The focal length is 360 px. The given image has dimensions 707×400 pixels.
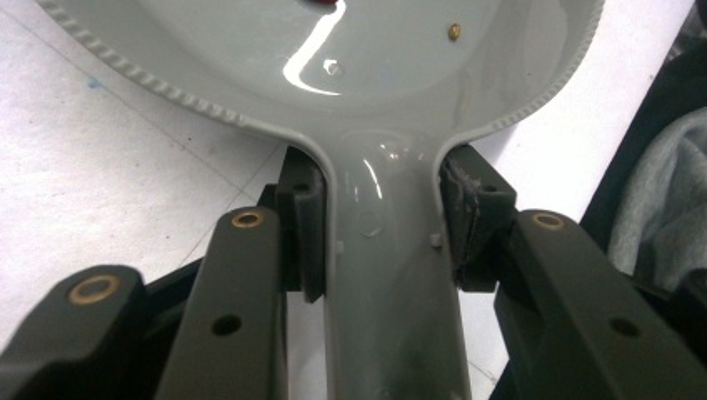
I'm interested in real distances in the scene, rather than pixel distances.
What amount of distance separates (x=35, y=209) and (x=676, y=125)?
0.361 metres

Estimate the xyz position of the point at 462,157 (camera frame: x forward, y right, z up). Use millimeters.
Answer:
(87, 26, 10)

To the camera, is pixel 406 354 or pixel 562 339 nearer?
pixel 562 339

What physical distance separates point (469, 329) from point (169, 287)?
9.9 cm

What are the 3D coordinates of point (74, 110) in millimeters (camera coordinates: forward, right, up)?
(100, -78, 25)

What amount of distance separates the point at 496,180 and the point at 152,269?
92 mm

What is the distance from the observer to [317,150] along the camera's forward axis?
8.3cm

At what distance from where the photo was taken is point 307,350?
108 millimetres

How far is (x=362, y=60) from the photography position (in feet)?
0.378

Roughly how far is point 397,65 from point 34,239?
11.5cm

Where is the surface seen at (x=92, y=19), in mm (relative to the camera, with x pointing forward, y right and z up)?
(74, -54, 37)

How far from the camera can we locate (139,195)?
0.102 meters

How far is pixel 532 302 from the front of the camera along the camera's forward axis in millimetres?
65

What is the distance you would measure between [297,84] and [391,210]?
50mm

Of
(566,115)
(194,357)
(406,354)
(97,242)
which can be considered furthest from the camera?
(566,115)

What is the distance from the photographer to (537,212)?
0.076 m

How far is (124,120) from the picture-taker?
0.338 ft

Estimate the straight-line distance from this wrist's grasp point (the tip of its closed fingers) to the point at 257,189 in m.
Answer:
0.034

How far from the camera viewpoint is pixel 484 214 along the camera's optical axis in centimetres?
7.2

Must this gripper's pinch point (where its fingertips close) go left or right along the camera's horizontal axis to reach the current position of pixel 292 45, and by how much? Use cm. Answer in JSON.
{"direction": "left", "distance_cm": 2.3}

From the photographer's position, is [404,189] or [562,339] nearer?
[562,339]

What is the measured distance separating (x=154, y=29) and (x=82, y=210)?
5.3 centimetres

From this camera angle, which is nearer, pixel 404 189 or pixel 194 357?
pixel 194 357

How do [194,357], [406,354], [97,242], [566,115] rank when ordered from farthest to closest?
[566,115], [97,242], [406,354], [194,357]

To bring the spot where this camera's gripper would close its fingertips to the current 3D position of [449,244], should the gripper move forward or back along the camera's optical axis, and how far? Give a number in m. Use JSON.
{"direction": "back", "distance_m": 0.024}

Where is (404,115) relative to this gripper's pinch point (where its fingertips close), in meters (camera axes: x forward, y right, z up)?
(0.002, 0.011, 0.021)

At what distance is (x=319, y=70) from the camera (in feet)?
0.362
